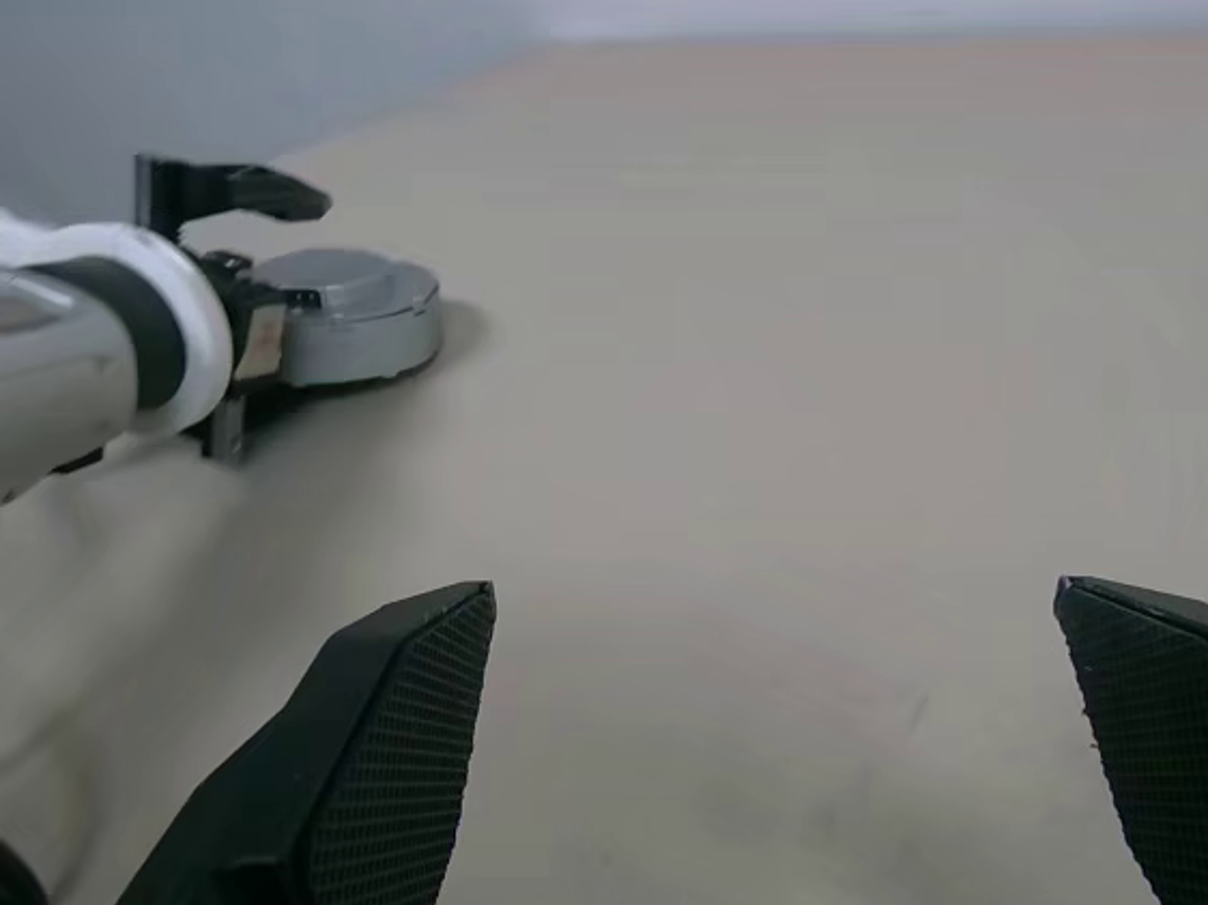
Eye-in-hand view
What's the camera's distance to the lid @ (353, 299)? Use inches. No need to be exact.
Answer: 13 in.
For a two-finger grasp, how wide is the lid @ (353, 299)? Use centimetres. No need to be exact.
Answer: 6 cm.
